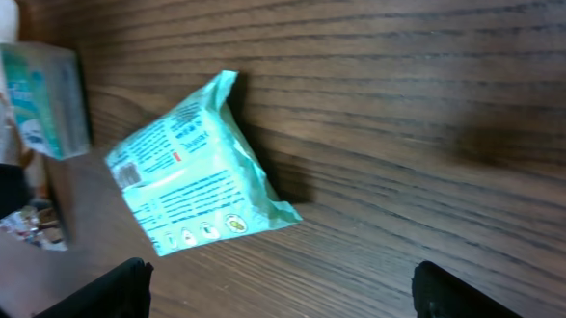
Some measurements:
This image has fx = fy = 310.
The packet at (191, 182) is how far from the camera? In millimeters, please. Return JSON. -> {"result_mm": 159}
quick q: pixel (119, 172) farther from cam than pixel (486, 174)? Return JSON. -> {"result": true}
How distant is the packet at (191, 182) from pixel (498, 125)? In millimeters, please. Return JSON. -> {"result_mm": 134}
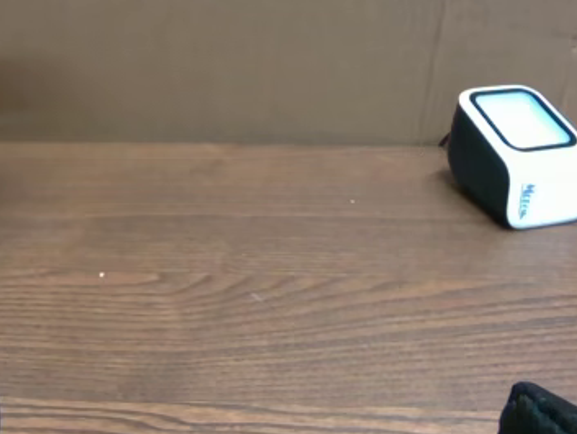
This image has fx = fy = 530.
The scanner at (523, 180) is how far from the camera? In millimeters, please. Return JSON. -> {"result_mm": 452}
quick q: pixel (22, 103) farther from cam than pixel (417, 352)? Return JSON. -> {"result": true}
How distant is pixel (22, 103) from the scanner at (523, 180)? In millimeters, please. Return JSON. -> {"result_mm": 541}
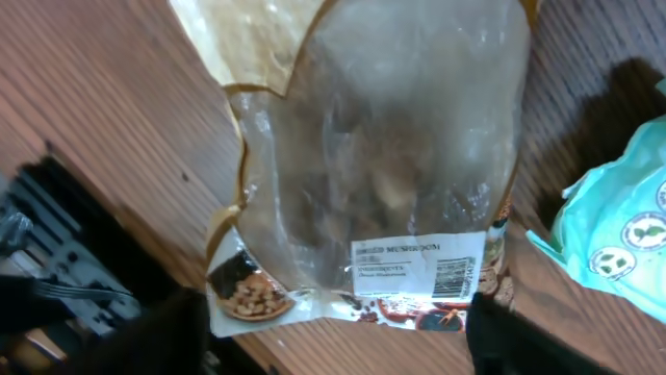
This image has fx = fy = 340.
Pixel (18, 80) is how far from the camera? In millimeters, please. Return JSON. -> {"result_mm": 198}
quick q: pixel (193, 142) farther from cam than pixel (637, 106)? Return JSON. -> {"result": true}
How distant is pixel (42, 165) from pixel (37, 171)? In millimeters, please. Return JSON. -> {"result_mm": 7}
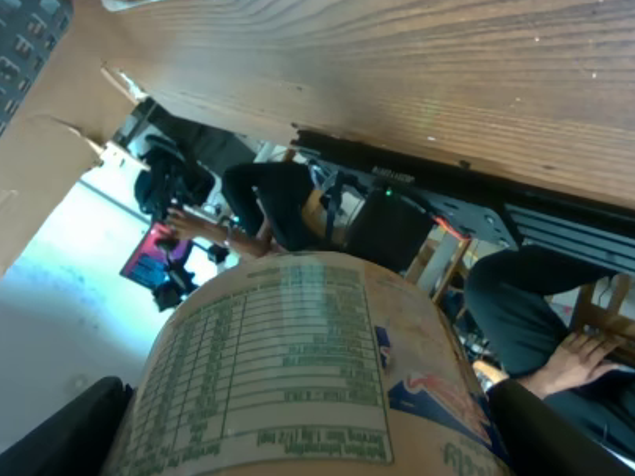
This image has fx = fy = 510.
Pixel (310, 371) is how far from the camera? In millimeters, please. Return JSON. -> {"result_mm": 68}
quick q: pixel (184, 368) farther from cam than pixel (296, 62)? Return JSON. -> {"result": false}
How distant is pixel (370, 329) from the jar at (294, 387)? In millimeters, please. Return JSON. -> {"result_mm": 16}
